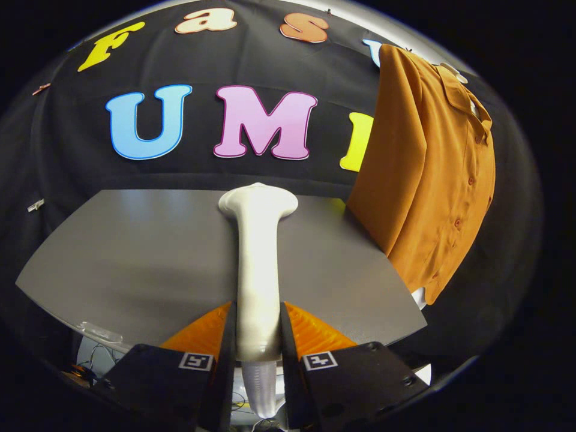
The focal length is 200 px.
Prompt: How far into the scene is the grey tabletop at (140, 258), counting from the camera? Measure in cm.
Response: 17.4 cm.

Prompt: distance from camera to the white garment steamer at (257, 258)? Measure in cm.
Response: 16.8 cm.

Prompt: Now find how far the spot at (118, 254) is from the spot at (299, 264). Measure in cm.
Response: 22.1 cm.

